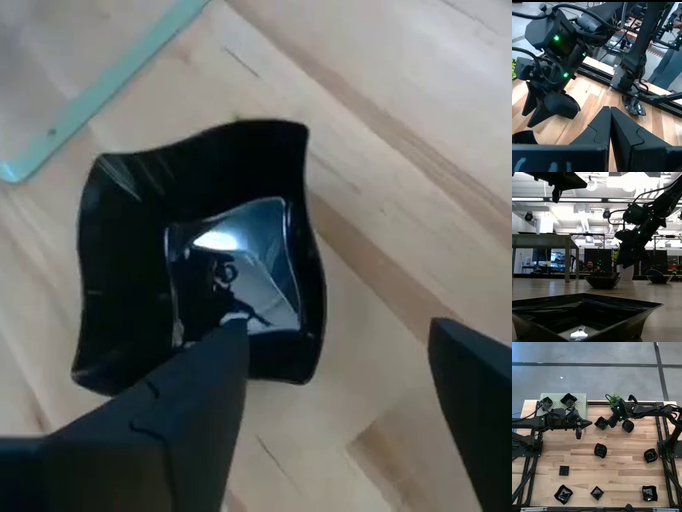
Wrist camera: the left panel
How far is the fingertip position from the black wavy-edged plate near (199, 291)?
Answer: The fingertips are 6.9 cm from the black wavy-edged plate near (199, 291).
